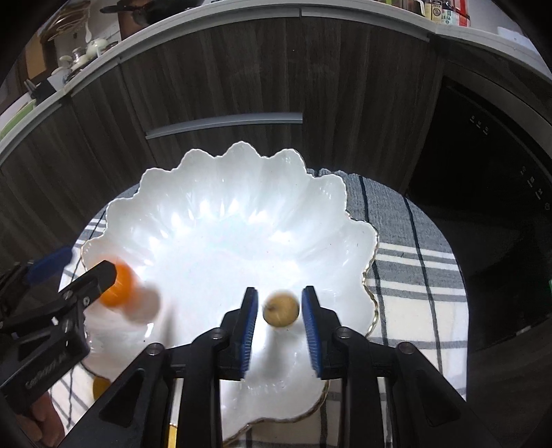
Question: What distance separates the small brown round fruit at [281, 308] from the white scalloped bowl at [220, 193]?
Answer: 6.9 inches.

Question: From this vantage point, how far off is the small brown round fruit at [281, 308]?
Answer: 4.3 inches.

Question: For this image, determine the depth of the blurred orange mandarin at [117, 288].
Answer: 5.0 inches.

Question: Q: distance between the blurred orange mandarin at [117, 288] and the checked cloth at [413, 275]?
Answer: 10.9 inches.

